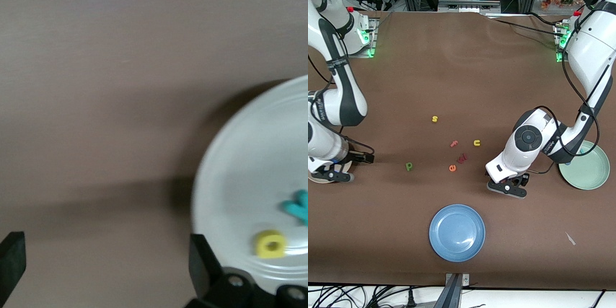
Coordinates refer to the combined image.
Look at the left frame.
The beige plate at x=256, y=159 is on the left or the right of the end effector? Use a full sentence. The side of the gripper that the beige plate at x=256, y=159 is on is the right.
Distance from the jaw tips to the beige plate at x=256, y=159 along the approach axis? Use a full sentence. Looking down the gripper's axis, the fingertips are behind the beige plate at x=256, y=159 by 6.7 centimeters.
